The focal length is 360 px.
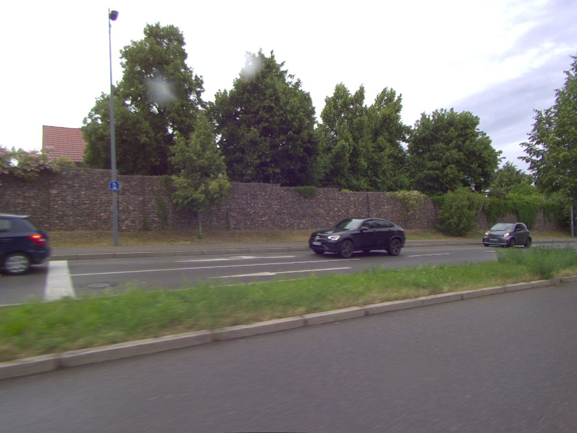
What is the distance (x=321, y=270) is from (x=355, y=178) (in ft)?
78.7

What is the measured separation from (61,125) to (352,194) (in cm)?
2673

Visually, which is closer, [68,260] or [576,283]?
[576,283]

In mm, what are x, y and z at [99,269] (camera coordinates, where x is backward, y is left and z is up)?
(-9256, 5079, -1355)

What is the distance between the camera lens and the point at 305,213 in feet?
80.8

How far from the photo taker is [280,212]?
23.6 metres

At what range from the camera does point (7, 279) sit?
7588 mm

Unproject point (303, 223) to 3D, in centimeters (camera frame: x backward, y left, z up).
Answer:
(-2447, -98, -50)

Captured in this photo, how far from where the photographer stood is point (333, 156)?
2958 cm

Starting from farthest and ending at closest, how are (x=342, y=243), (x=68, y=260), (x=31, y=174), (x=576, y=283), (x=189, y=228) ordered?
(x=189, y=228)
(x=31, y=174)
(x=342, y=243)
(x=68, y=260)
(x=576, y=283)

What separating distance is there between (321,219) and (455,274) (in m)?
16.6

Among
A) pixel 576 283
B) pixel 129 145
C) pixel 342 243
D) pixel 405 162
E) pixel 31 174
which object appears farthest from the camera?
pixel 405 162

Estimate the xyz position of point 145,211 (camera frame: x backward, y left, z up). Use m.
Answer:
(-18.46, 7.57, 0.25)

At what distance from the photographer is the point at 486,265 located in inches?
403

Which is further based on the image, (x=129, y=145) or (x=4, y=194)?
(x=129, y=145)

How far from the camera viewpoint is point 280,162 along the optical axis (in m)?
25.1

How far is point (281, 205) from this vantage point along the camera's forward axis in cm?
2357

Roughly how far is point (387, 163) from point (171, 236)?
2291cm

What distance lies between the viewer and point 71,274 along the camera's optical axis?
8384 millimetres

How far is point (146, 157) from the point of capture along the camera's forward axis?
21947 mm

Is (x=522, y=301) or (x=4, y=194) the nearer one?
(x=522, y=301)

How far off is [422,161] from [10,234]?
36022 mm

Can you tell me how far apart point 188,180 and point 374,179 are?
19762mm
